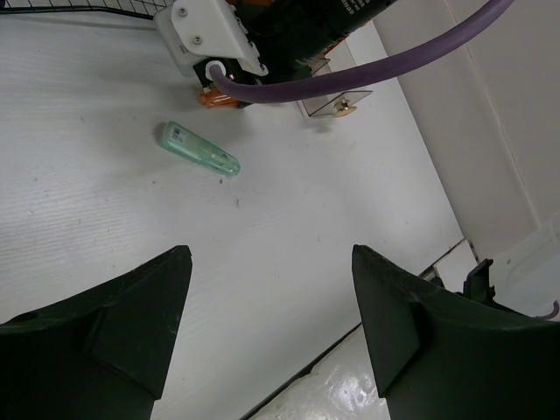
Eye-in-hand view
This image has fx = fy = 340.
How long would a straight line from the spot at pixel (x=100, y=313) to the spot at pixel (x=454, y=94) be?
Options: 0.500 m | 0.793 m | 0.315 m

0.793 m

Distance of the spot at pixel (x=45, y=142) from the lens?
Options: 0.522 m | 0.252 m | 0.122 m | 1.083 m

0.252 m

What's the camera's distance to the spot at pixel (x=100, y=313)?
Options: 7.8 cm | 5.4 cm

7.8 cm

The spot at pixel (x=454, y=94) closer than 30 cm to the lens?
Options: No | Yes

No

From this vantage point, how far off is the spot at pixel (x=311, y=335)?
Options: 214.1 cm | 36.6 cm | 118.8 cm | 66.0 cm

36.6 cm

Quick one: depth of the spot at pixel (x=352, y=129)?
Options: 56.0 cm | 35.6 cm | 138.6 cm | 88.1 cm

56.0 cm

